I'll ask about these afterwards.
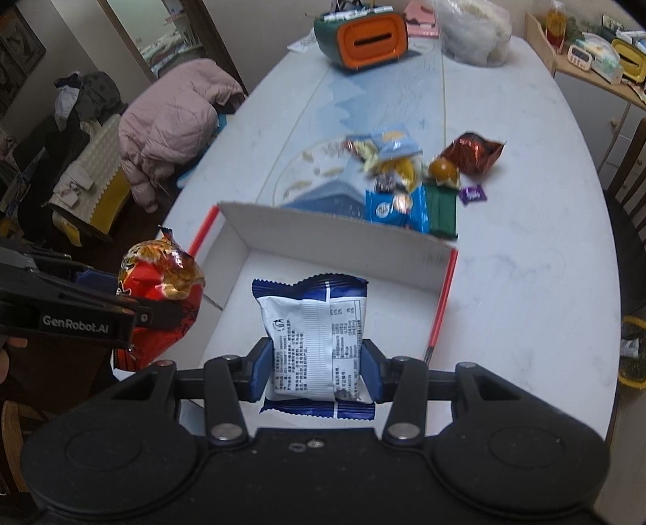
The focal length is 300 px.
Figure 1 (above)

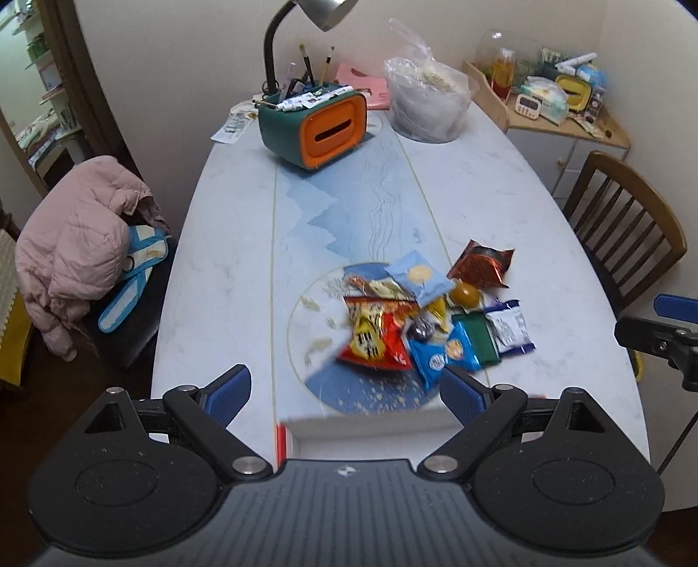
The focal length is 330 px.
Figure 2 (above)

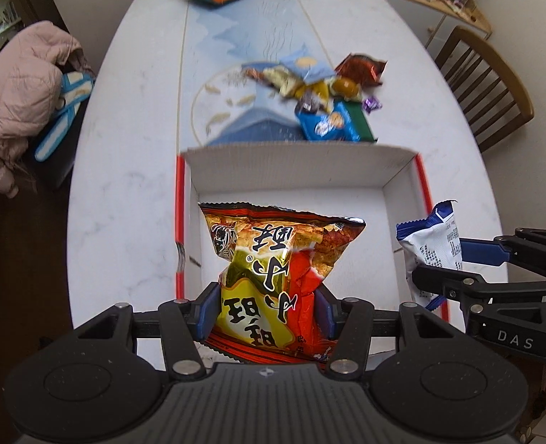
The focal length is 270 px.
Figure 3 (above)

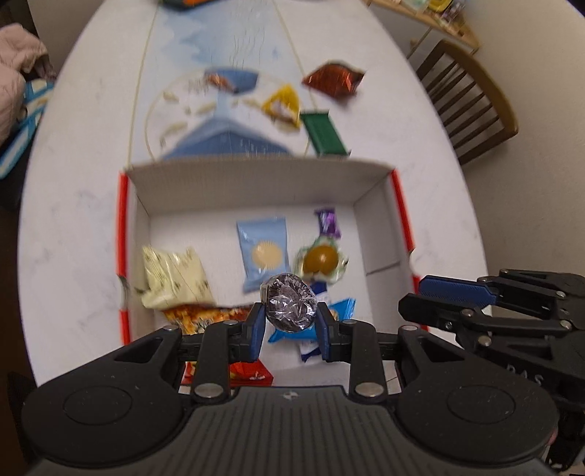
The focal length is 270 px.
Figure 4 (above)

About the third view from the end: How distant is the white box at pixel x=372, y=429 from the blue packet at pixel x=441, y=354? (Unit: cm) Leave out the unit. 13.0
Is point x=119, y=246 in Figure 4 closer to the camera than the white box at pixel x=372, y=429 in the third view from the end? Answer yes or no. Yes.
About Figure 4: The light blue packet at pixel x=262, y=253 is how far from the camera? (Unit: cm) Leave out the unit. 31.4
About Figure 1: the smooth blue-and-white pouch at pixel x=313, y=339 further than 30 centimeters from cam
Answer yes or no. No.
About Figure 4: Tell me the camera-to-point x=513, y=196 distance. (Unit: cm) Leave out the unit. 82.0
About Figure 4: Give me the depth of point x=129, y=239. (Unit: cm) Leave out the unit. 20.6
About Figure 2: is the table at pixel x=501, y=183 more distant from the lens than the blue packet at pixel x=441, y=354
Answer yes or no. Yes.
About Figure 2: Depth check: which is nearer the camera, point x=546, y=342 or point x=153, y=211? point x=546, y=342
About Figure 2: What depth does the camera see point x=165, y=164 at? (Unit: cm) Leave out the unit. 109.1
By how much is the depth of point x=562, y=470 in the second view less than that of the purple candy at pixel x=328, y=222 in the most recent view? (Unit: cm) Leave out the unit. 30.6
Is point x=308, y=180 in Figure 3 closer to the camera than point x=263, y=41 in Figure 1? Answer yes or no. Yes.
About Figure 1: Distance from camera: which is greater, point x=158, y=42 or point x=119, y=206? point x=158, y=42
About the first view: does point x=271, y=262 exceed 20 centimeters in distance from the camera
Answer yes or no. Yes.
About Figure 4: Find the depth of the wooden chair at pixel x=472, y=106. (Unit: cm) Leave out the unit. 81.3
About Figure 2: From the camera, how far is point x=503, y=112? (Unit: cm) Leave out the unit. 74.0
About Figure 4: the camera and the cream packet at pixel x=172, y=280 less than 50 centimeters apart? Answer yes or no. Yes.
